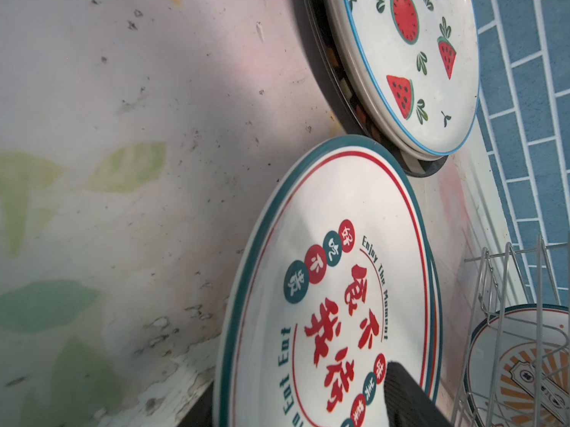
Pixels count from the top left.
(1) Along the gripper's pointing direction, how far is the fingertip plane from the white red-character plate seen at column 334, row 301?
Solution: 56 mm
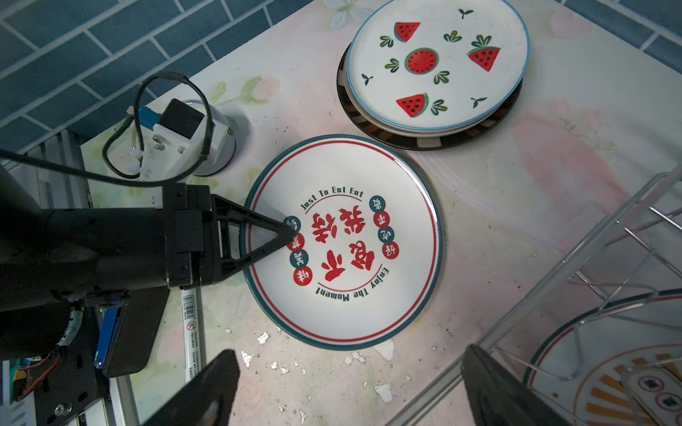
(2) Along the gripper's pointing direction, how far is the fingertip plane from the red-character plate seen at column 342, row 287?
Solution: 132 mm
